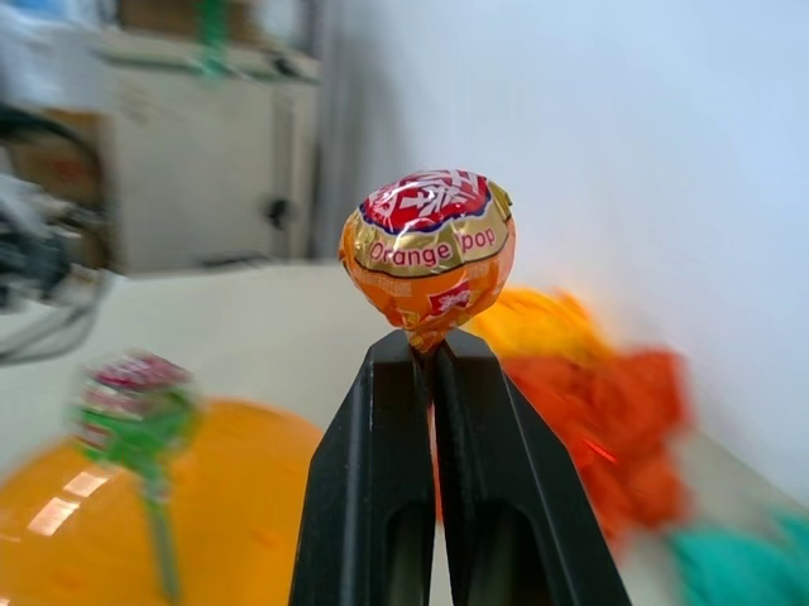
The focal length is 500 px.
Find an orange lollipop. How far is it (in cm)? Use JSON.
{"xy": [427, 240], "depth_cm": 7.4}
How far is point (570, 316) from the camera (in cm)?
67.1
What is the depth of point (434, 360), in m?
0.083
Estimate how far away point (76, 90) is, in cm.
91.0
